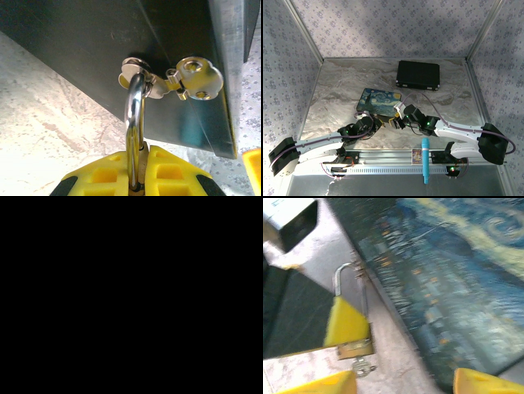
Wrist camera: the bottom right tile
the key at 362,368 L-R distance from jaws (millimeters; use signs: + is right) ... -33
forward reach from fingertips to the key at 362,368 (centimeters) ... 5.1
